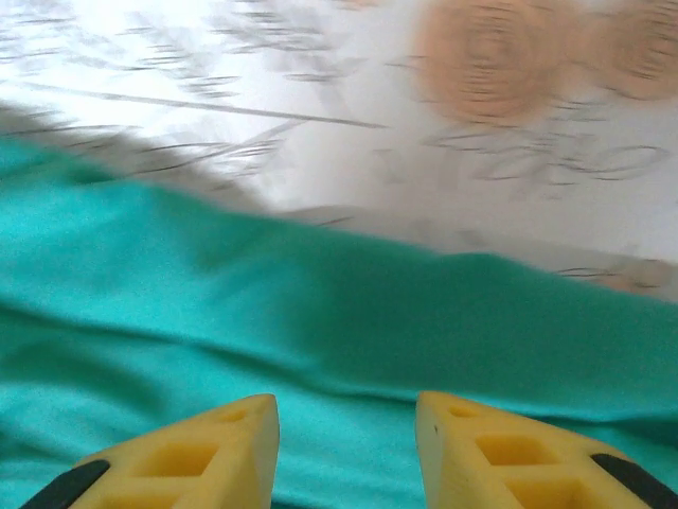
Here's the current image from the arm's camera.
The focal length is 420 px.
Along the gripper's pointing direction, how far is the fingertip plane from the teal t-shirt @ (156, 306)?
Answer: 4.0cm more.
How far must the end effector travel sideways and vertically to aim directly at the teal t-shirt @ (156, 306)?
Answer: Roughly 5.9cm left and 0.2cm up.
